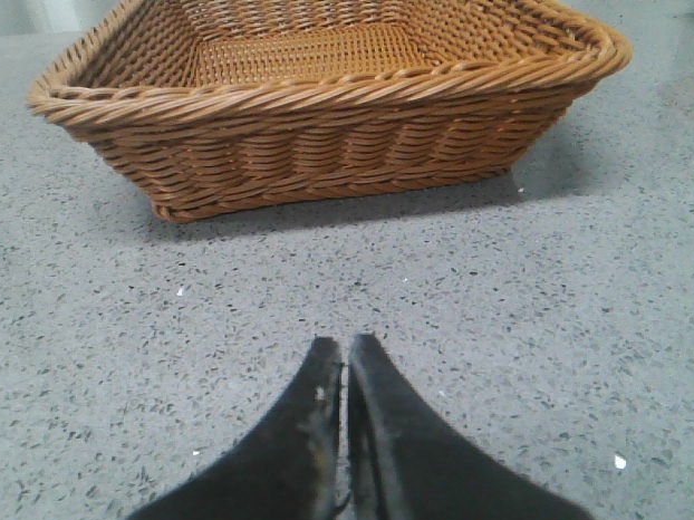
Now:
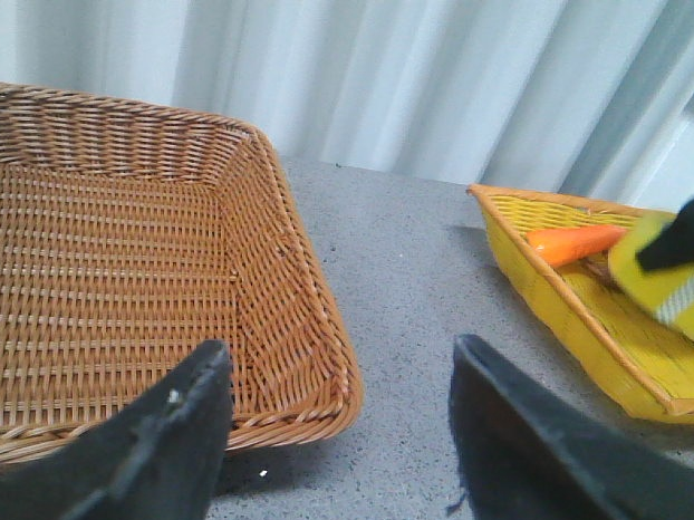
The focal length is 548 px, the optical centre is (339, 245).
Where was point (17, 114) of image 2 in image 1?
out of view
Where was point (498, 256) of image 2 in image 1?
out of view
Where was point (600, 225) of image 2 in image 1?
out of view
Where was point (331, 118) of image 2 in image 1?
out of view
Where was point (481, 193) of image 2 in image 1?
out of view
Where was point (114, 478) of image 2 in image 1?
on the gripper
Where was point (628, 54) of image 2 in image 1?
out of view
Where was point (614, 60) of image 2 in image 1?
out of view
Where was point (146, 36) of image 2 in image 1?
out of view
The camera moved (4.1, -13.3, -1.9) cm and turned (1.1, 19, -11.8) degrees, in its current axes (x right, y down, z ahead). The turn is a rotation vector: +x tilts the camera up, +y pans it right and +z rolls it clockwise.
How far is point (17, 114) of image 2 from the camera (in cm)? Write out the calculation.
Match in image 1: out of view, so can't triangulate
Depth: about 42.8 cm
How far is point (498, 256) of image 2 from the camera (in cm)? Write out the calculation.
Match in image 1: out of view, so can't triangulate
Depth: about 53.6 cm
